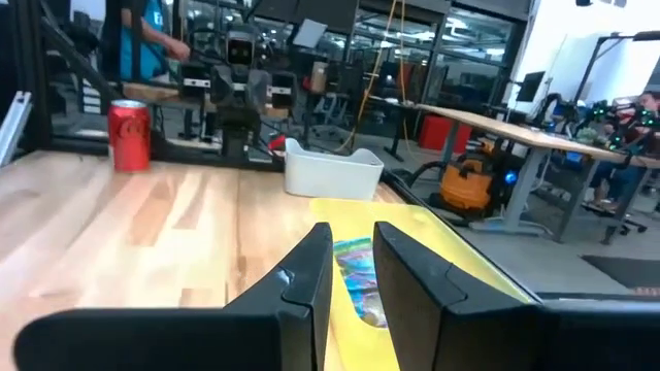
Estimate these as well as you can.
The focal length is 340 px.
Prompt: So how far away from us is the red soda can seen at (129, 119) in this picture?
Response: roughly 56.5 cm

